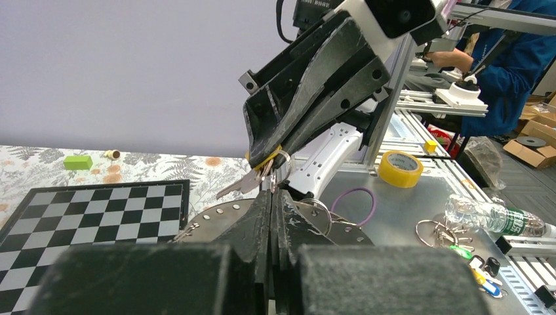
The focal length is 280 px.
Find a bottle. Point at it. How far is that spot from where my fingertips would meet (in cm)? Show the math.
Where the fingertips would meet: at (275, 196), depth ≈ 14.9 cm
Bottle: at (499, 219), depth ≈ 60.4 cm
Forward = object depth − fingertip depth = 60.4 − 14.9 = 45.5 cm
Right of the fingertips ≈ 47.9 cm
Down from the fingertips ≈ 10.9 cm
Distance = √(forward² + right² + down²) = √(45.5² + 47.9² + 10.9²) = 67.0 cm
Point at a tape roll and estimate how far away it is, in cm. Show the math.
Pixel: (400, 167)
Edge pixels: (381, 162), (420, 177)
Size in the image = √((420 − 381)² + (177 − 162)²) = 42 px
Actual size ≈ 10.3 cm
Depth = focal length × actual size ÷ size in the image = 280 × 10.3 ÷ 42 = 68.7 cm
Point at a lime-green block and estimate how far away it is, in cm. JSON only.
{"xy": [76, 162], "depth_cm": 65.7}
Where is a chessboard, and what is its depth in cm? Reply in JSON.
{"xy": [99, 214], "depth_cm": 54.0}
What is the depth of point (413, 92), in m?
1.27
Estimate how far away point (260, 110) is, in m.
0.22
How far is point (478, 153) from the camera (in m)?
2.01
